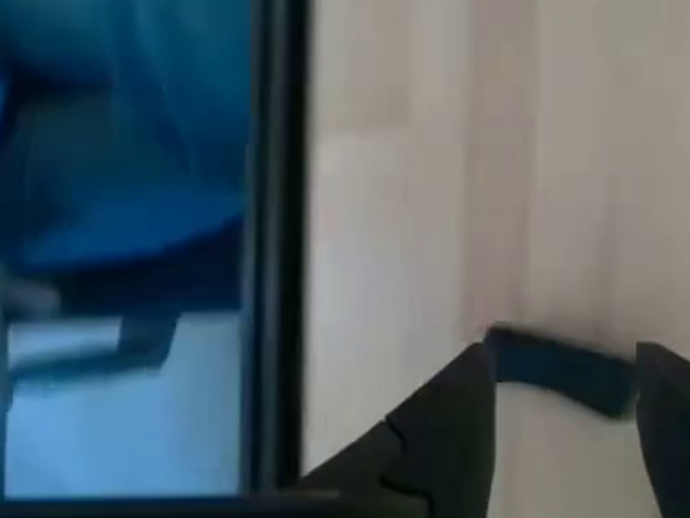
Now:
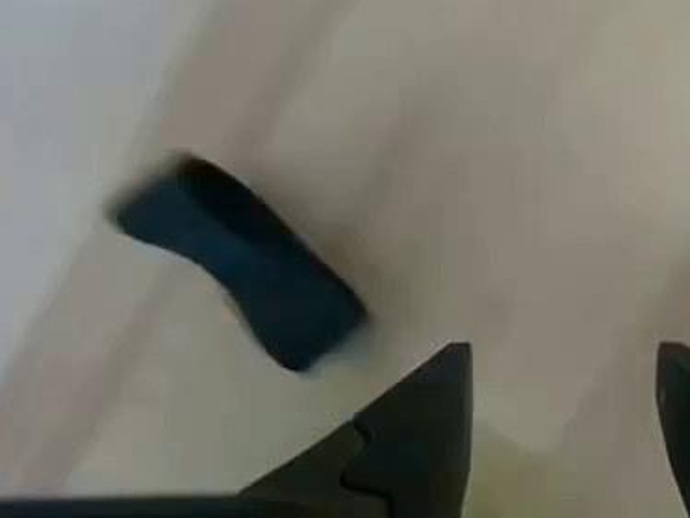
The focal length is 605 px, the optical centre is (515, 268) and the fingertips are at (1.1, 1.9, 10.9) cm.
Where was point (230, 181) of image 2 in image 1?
[517, 329]
